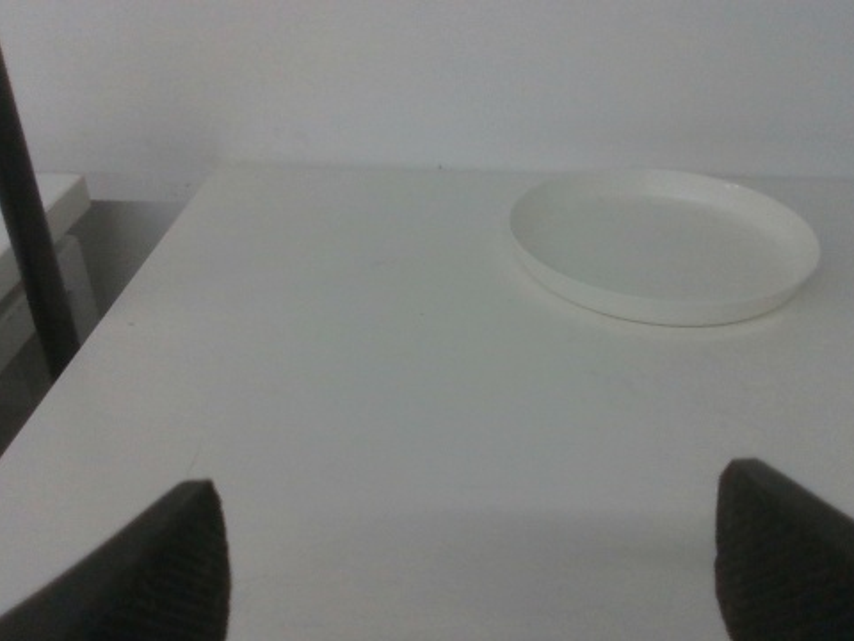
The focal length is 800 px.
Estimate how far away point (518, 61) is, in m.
0.580
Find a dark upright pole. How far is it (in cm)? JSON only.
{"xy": [8, 178], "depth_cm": 38.4}
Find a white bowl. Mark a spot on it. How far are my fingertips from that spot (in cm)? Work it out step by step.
Where the fingertips would meet: pixel (487, 518), depth ~ 11.9 cm
White bowl: pixel (664, 241), depth ~ 52.0 cm
Forward = object depth - fingertip depth = 52.0 - 11.9 = 40.1 cm
Right of the fingertips ~ 12.7 cm
Down from the fingertips ~ -8.2 cm
Total distance = sqrt(forward**2 + right**2 + down**2) = sqrt(40.1**2 + 12.7**2 + (-8.2)**2) = 42.9 cm
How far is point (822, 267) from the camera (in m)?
0.496
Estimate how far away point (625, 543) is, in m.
0.306
